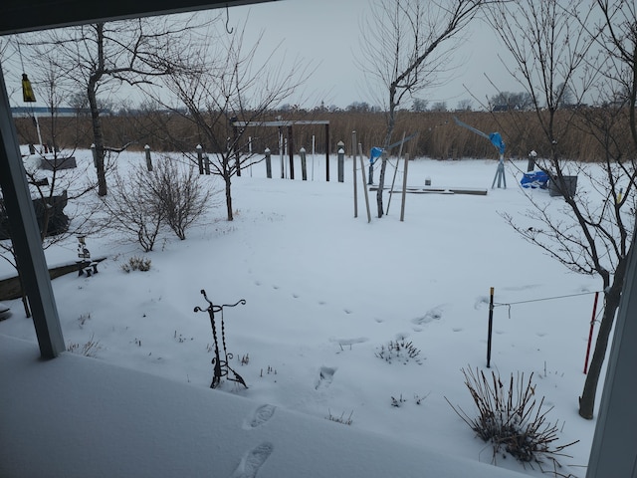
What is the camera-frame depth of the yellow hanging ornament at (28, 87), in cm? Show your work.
Opposite edges: (24, 73), (30, 102)
Physical span parallel to the image plane ~ 22.2 cm
Apparent span = sqrt((30 - 24)**2 + (102 - 73)**2) = 30 px
Focal length ~ 380 px
Distance = focal length * physical span / apparent span = 380 * 22.2 / 30 = 281.2 cm
